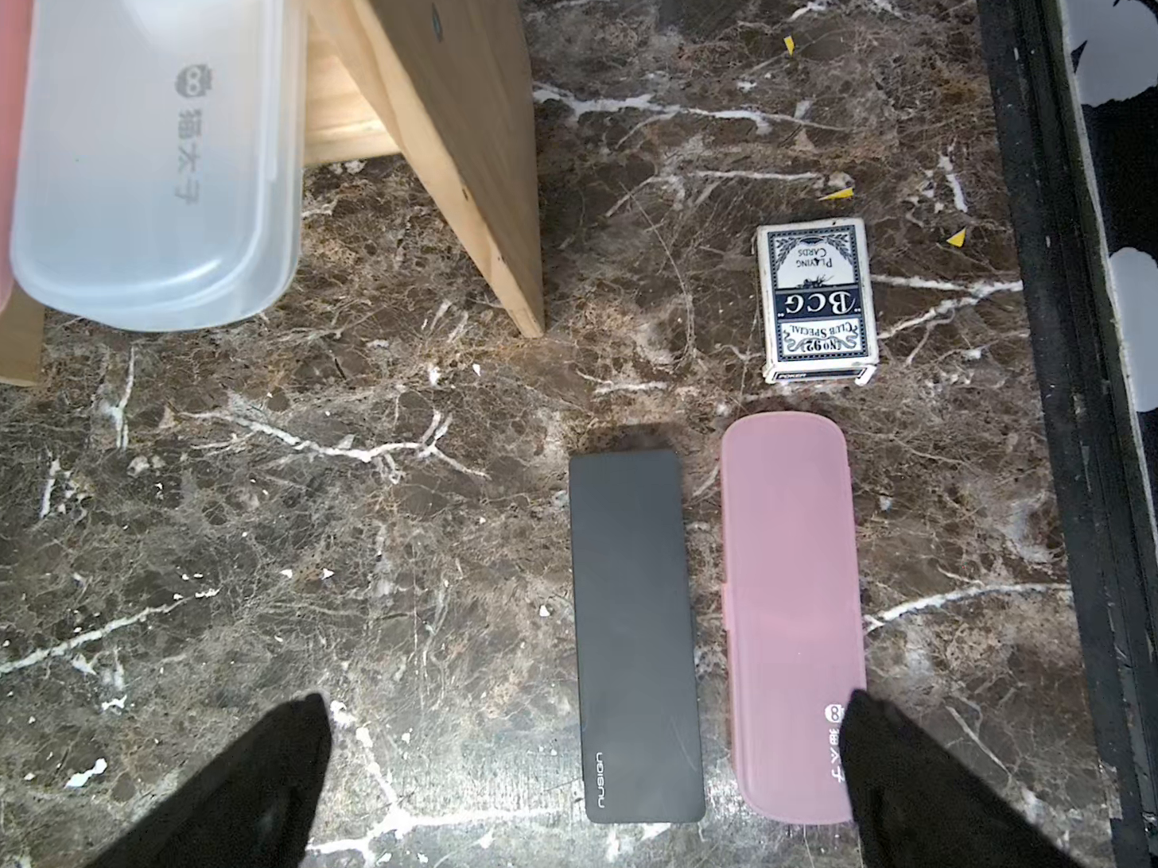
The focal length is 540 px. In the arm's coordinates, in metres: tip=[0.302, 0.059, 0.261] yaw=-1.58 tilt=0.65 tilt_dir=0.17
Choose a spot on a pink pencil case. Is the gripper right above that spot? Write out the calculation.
Pink pencil case: at (788, 507)
Spot straight below the gripper: (630, 577)
Error right in the picture ≈ 0.096 m
Error up in the picture ≈ 0.040 m
Picture right, in the arm's axes = (cos(yaw), sin(yaw)) = (cos(-1.58), sin(-1.58)) = (-0.009, -1.000)
Picture up, in the arm's axes = (-sin(yaw), cos(yaw)) = (1.000, -0.009)
Move = error right × picture right + error up × picture up = 0.096 × (-0.009, -1.000) + 0.040 × (1.000, -0.009) = (0.039, -0.096) m
Target = tip + move = (0.302, 0.059) + (0.039, -0.096) = (0.341, -0.037) m
Length of the move = √(0.039² + (-0.096)²) = 0.104 m
Lined up (within 0.02 m)? 0.104 ≥ 0.02, so no
